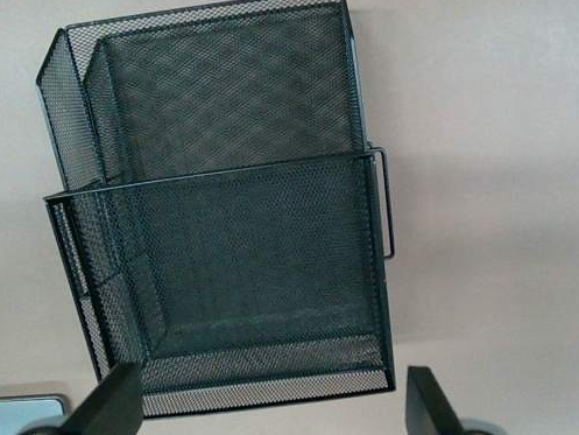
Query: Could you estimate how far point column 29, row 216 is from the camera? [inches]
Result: ~20.0 inches
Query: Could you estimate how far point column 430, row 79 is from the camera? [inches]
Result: ~17.8 inches
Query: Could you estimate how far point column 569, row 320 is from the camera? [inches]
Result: ~19.9 inches
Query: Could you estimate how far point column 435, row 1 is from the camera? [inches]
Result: ~17.1 inches
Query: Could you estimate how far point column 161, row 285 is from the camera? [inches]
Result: ~20.1 inches
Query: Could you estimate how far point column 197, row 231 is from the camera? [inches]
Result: ~19.4 inches
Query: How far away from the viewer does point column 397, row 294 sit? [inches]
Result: ~20.0 inches
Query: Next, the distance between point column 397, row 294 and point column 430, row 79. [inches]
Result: ~9.3 inches
